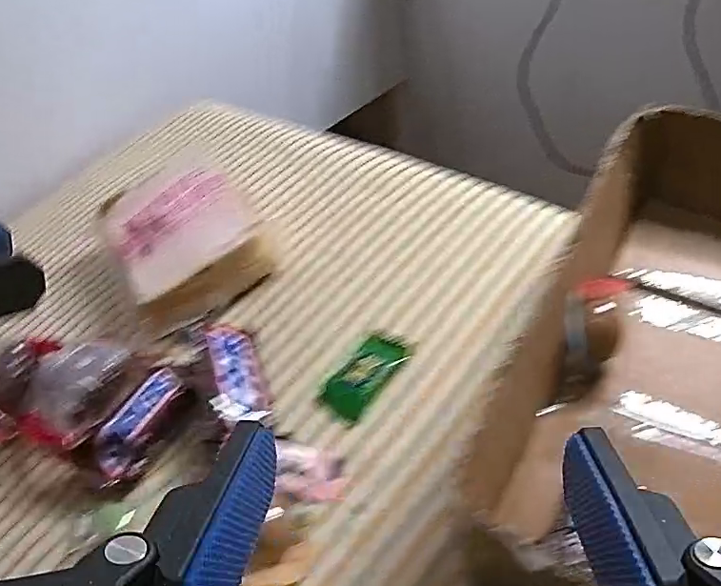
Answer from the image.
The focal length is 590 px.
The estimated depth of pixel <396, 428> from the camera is 245 mm.
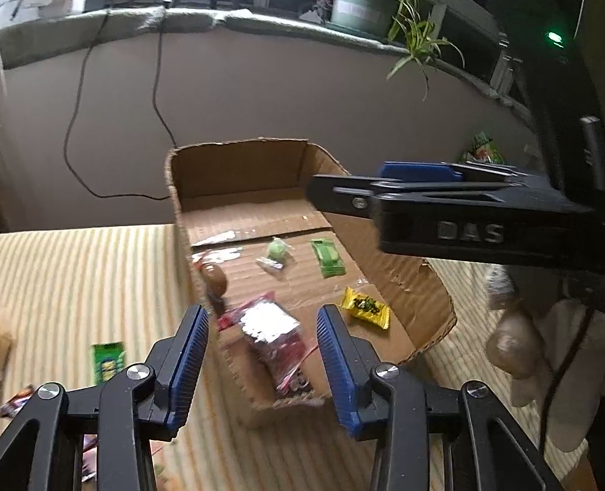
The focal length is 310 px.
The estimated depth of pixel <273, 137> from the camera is 593 mm.
